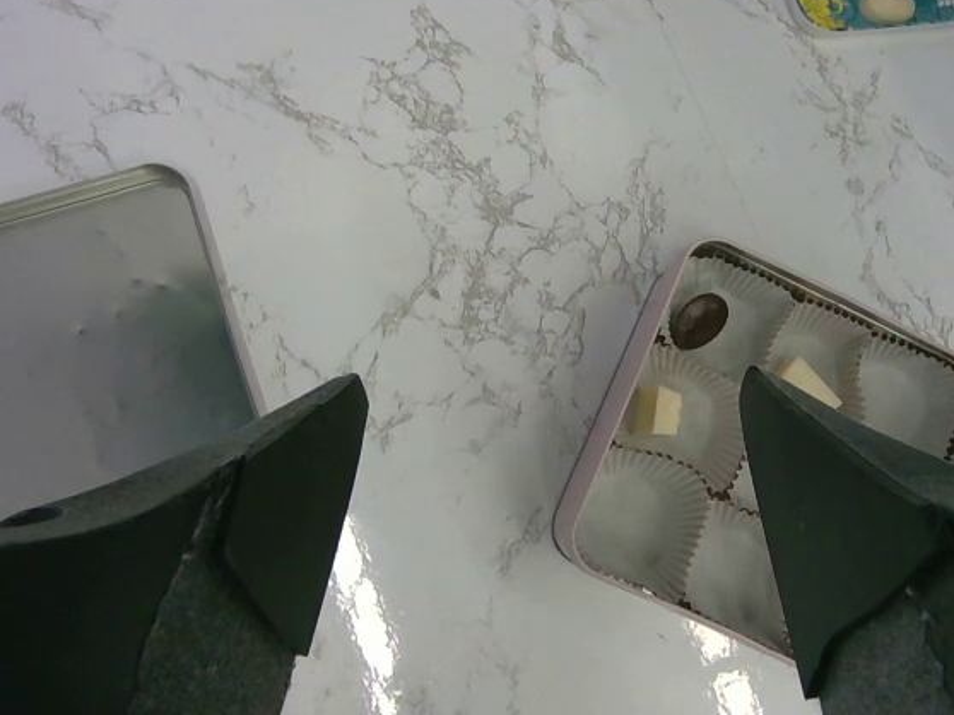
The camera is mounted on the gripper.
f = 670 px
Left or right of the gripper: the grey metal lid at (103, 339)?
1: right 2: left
2
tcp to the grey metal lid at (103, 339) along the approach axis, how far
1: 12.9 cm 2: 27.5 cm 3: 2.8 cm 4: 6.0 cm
1
